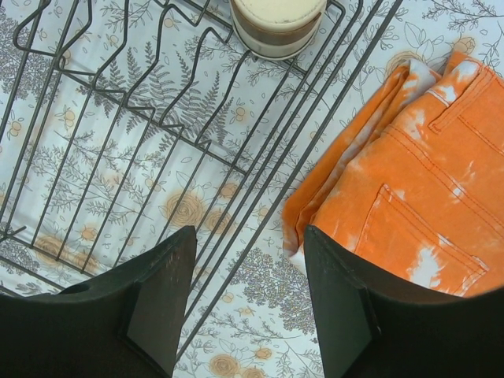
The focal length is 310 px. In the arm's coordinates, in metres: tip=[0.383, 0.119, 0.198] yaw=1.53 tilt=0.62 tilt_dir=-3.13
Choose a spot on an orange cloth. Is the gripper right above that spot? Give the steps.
Orange cloth: at (405, 189)
Where the gripper would land: (258, 167)
Offset right in the picture ≈ 0.137 m
Offset up in the picture ≈ -0.011 m
Picture right, in the arm's axes = (cos(yaw), sin(yaw)) = (cos(1.53), sin(1.53)) = (0.041, 0.999)
Picture up, in the arm's axes = (-sin(yaw), cos(yaw)) = (-0.999, 0.041)
Move = offset right × picture right + offset up × picture up = 0.137 × (0.041, 0.999) + (-0.011) × (-0.999, 0.041) = (0.017, 0.136) m
Goal = tip + move = (0.383, 0.119) + (0.017, 0.136) = (0.400, 0.255) m
Length of the move = √(0.017² + 0.136²) = 0.137 m
Lined up (within 0.02 m)? 0.137 ≥ 0.02, so no
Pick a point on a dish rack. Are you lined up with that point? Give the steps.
Dish rack: at (120, 139)
Where the gripper would land: (258, 167)
Offset right in the picture ≈ -0.145 m
Offset up in the picture ≈ 0.029 m
Picture right, in the arm's axes = (cos(yaw), sin(yaw)) = (cos(1.53), sin(1.53)) = (0.041, 0.999)
Picture up, in the arm's axes = (-sin(yaw), cos(yaw)) = (-0.999, 0.041)
Move = offset right × picture right + offset up × picture up = -0.145 × (0.041, 0.999) + 0.029 × (-0.999, 0.041) = (-0.035, -0.144) m
Goal = tip + move = (0.383, 0.119) + (-0.035, -0.144) = (0.348, -0.025) m
Length of the move = √((-0.035)² + (-0.144)²) = 0.148 m
Lined up (within 0.02 m)? 0.148 ≥ 0.02, so no
